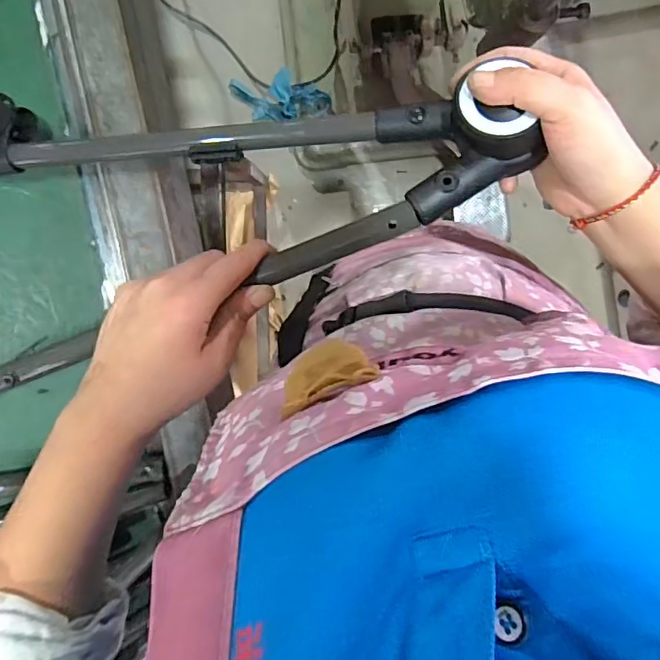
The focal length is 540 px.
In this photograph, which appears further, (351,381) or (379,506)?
(351,381)

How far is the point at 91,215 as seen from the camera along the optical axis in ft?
1.593

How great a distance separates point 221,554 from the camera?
8.40 inches

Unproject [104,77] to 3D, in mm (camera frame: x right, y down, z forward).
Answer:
(-198, -226, 450)

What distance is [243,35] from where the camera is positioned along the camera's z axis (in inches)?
47.98

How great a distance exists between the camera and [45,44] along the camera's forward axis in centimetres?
45.5

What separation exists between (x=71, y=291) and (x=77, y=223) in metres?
0.062

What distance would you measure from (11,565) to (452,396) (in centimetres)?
25.9

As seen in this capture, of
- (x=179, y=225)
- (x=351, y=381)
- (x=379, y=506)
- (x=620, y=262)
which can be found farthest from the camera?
(x=179, y=225)

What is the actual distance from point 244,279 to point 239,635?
0.190 meters

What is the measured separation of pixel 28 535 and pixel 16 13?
0.422 m

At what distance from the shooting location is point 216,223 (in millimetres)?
635

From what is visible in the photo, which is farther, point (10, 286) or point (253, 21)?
point (253, 21)

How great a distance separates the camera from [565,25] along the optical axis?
124.7 cm

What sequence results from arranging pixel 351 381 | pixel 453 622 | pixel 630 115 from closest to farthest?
1. pixel 453 622
2. pixel 351 381
3. pixel 630 115

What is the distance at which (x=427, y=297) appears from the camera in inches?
15.58

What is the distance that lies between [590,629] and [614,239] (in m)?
0.210

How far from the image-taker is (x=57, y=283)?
499 mm

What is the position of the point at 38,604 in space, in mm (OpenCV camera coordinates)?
(-146, 132, 318)

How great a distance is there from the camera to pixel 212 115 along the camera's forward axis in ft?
4.183

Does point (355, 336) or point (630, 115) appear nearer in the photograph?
point (355, 336)

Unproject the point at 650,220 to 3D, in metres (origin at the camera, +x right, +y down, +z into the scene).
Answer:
(0.179, -0.063, 0.280)

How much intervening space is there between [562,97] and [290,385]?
20.0 centimetres
